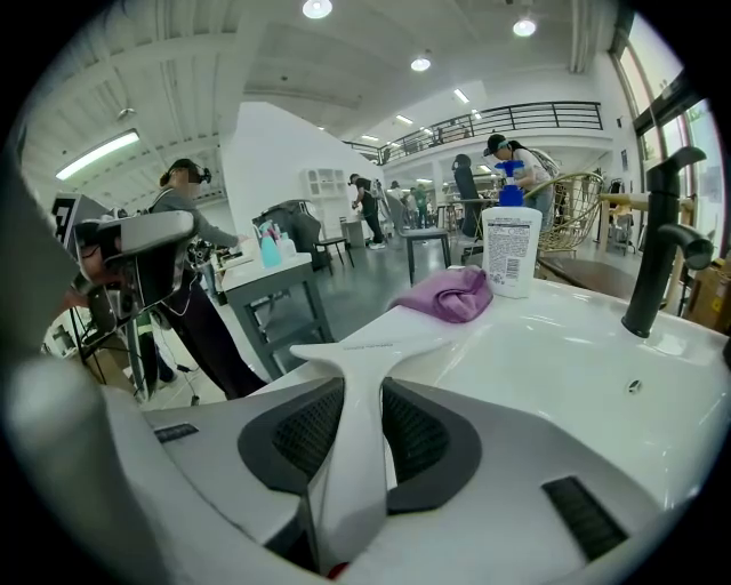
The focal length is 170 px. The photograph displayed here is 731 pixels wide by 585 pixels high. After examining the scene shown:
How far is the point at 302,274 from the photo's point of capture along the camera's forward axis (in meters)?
0.76

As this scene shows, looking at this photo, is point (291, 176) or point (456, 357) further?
point (291, 176)

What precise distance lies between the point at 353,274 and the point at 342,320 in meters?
0.96

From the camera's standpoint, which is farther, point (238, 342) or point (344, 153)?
point (344, 153)

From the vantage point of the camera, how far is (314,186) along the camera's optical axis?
301.9cm

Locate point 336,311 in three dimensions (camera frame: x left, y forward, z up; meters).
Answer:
(0.232, 1.308, -0.167)

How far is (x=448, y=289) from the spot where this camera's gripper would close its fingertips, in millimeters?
150

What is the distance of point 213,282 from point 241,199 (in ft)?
5.03

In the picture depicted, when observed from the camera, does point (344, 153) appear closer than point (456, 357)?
No

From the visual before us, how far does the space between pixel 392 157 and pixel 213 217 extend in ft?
18.99

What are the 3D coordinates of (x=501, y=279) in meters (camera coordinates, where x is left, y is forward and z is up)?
(-0.181, 0.194, 0.014)

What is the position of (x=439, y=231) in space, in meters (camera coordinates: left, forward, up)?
(-0.579, 1.263, 0.466)

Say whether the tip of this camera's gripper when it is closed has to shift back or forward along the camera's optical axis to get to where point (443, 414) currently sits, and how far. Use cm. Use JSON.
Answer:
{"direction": "back", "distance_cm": 3.7}

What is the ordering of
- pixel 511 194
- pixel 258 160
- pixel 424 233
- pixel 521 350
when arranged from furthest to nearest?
pixel 258 160, pixel 424 233, pixel 511 194, pixel 521 350

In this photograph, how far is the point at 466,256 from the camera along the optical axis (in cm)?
179.6

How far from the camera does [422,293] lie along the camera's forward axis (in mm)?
222

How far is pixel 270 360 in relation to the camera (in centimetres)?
72.0

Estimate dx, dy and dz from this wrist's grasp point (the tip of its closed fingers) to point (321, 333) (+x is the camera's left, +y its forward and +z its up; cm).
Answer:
(24.3, 81.6, -18.8)

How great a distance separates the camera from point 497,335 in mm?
148

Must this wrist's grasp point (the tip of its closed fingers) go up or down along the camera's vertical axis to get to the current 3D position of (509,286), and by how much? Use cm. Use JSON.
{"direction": "up", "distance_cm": 5.8}

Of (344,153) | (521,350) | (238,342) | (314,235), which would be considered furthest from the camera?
(344,153)

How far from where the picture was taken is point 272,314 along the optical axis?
1.07 metres

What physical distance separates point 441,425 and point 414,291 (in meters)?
0.18

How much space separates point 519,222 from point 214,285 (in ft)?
12.08

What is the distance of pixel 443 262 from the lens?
76.08 inches

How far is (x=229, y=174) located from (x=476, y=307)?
10.395 ft

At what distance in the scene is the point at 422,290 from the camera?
22.7cm
